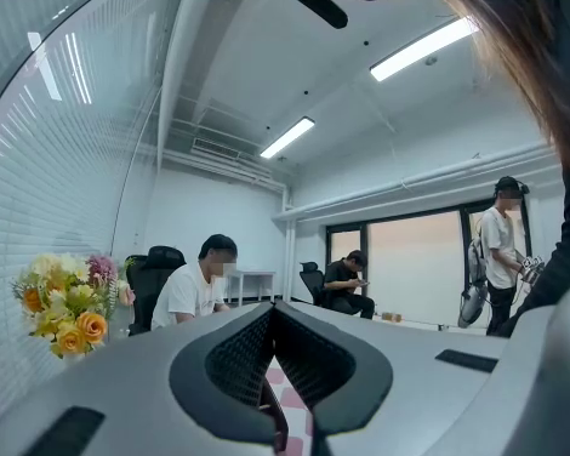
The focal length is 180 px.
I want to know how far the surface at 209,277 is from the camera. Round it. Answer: 1.1 metres
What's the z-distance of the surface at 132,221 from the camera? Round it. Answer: 1.4 metres
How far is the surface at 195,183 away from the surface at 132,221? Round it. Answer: 2.1 metres
